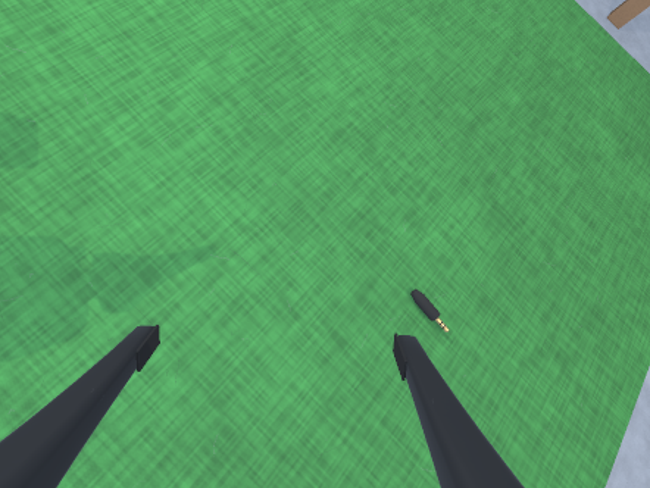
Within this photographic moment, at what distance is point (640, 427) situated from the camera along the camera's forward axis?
4.174ft

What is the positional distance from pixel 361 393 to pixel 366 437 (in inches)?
1.08

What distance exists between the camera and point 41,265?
0.24m

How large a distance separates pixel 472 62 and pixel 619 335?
0.30 m

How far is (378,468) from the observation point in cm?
27.9

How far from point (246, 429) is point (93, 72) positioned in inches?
10.64

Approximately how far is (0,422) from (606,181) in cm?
53.7

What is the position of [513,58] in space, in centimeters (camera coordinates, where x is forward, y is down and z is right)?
(42.3, -20.6, 20.9)

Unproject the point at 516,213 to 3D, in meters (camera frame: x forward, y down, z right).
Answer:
(0.369, -0.029, 0.178)

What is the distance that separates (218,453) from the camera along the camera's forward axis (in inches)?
9.90

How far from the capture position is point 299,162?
0.31 metres

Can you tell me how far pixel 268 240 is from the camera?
0.956ft

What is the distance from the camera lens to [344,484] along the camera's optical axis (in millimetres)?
270

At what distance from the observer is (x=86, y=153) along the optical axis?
266 millimetres
